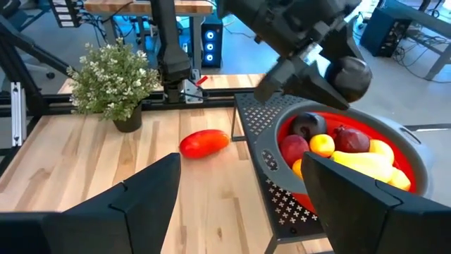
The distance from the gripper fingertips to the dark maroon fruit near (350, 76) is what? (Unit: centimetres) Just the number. 22.0
